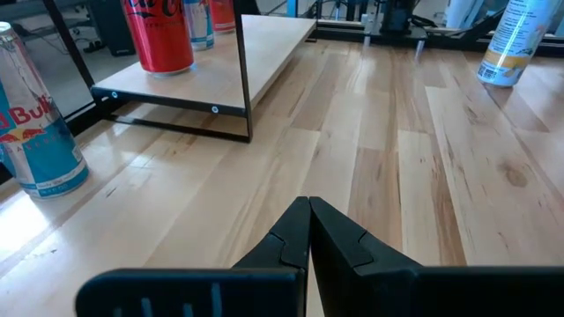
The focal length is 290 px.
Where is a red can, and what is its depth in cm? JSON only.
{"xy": [153, 16], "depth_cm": 31.0}
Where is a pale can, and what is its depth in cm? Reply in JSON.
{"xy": [198, 26], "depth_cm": 41.8}
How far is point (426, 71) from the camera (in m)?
0.489
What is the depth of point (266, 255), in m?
0.063
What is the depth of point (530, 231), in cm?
22.5
